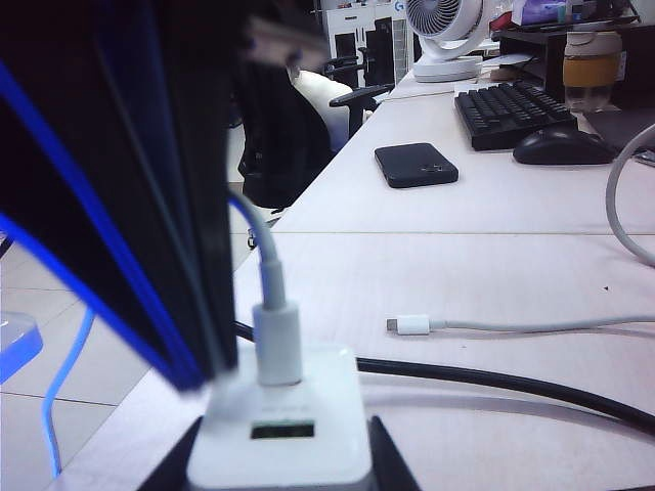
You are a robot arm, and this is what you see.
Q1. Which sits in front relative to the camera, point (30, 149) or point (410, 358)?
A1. Point (30, 149).

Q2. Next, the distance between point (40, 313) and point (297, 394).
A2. 212.0 centimetres.

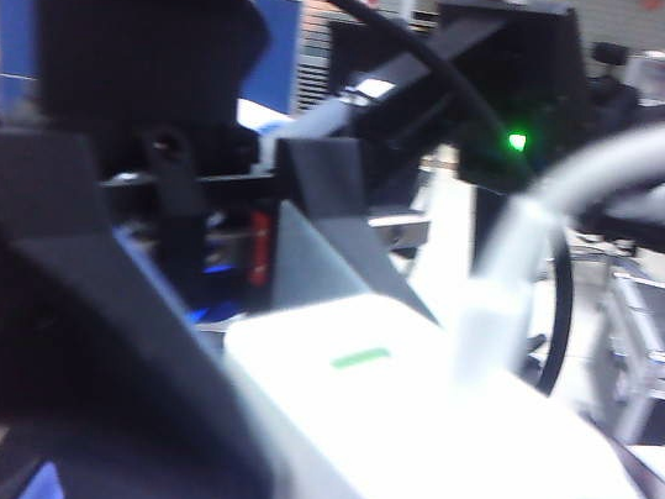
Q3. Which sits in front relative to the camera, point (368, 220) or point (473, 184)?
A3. Point (368, 220).

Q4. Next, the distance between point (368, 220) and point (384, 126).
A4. 18.3 centimetres.

